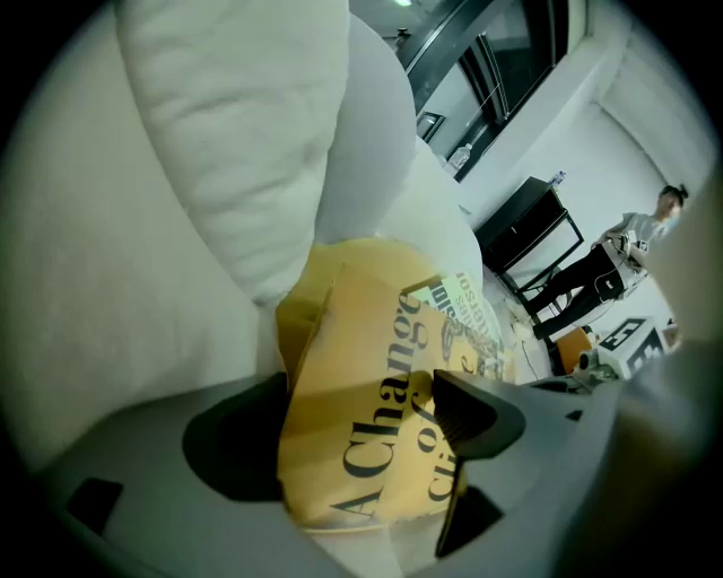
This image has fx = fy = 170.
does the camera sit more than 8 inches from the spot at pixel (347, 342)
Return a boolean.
false
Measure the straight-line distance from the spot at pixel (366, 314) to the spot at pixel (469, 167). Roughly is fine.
approximately 65 inches
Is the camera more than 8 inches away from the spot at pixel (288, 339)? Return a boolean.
false
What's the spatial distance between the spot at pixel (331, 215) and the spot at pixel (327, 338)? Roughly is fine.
approximately 6 inches
